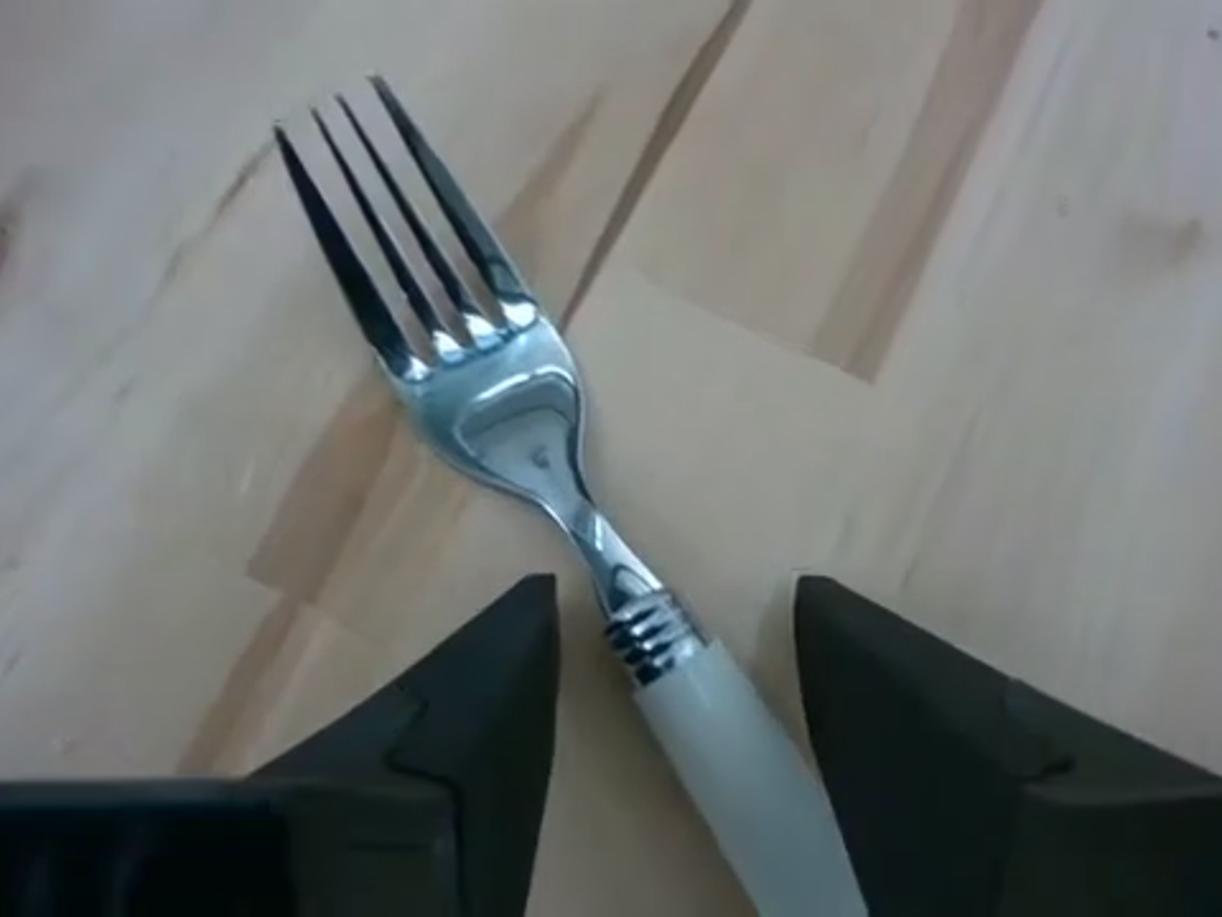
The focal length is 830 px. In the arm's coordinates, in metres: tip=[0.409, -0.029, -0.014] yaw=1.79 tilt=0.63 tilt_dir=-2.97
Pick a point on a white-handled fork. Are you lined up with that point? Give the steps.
White-handled fork: pixel (520, 459)
Going straight down, the gripper lands at: (679, 609)
Gap right in the picture ≈ -0.021 m
Gap up in the picture ≈ 0.018 m
Picture right, in the arm's axes = (cos(yaw), sin(yaw)) = (cos(1.79), sin(1.79)) = (-0.217, 0.976)
Picture up, in the arm's axes = (-sin(yaw), cos(yaw)) = (-0.976, -0.217)
Move = gap right × picture right + gap up × picture up = -0.021 × (-0.217, 0.976) + 0.018 × (-0.976, -0.217) = (-0.013, -0.024) m
New position = tip + move = (0.409, -0.029) + (-0.013, -0.024) = (0.396, -0.053) m
Length of the move = √((-0.013)² + (-0.024)²) = 0.027 m
Lined up (within 0.02 m)? 0.027 ≥ 0.02, so no
